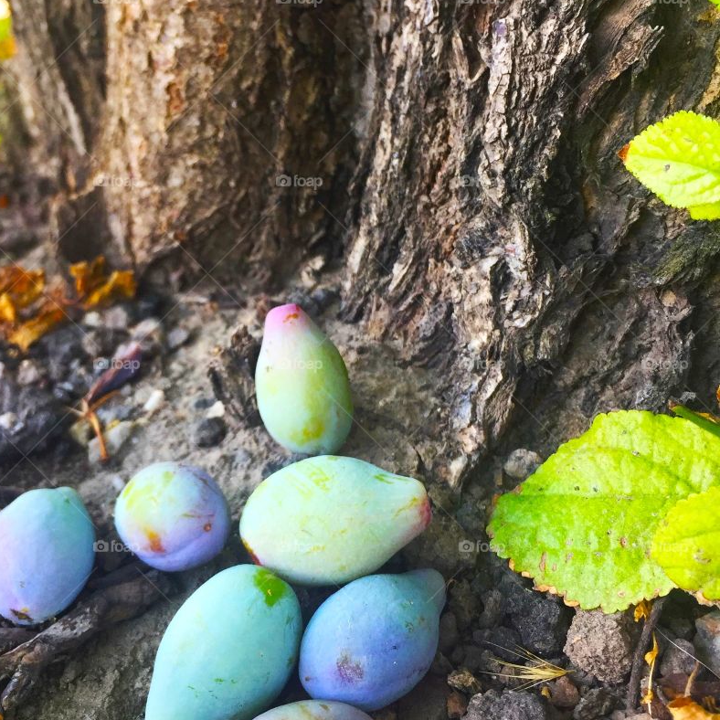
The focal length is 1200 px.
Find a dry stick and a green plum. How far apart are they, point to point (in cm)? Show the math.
Dry stick: at (78, 628), depth ~ 28.0 cm
Green plum: at (331, 519), depth ~ 26.9 cm
Offset in the image plane ~ 6.5 cm
Depth offset = 28.0 - 26.9 = 1.1 cm
Straight-line distance = sqrt(offset in the image plane**2 + depth offset**2) = sqrt(6.5**2 + 1.1**2) = 6.6 cm
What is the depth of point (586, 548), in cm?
26.9
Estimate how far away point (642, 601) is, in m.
0.267
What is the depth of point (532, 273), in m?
0.288
